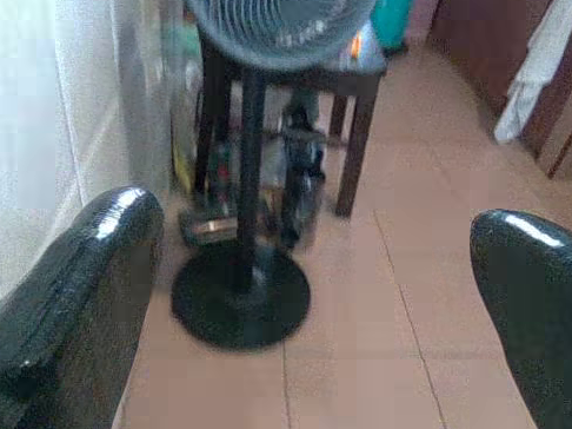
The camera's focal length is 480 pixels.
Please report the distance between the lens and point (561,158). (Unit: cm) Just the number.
143.8

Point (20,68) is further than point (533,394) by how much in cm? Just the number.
26.2

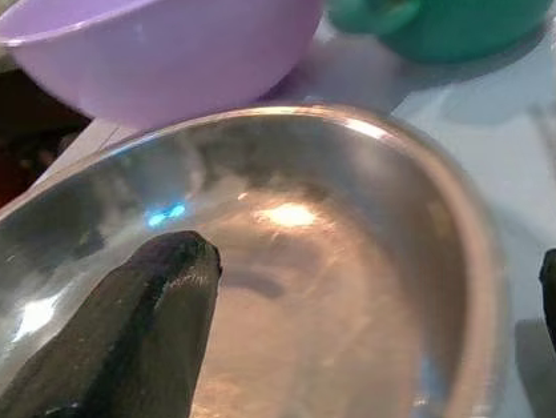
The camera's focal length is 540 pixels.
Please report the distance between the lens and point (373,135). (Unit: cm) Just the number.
13.1

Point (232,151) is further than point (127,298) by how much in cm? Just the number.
9.2

